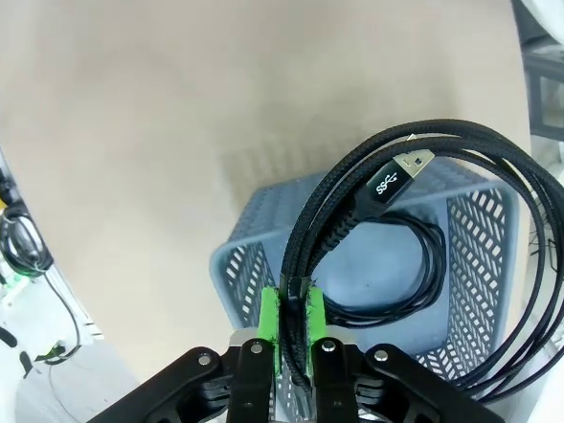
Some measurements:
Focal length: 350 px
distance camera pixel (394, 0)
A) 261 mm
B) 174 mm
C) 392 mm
A
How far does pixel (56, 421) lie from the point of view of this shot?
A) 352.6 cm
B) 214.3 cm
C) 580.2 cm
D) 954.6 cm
B
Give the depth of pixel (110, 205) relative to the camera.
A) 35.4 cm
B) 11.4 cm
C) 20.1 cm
A
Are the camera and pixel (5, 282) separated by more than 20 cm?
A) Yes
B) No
A
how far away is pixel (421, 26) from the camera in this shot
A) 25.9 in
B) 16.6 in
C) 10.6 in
C
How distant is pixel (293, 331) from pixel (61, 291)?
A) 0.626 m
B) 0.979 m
A
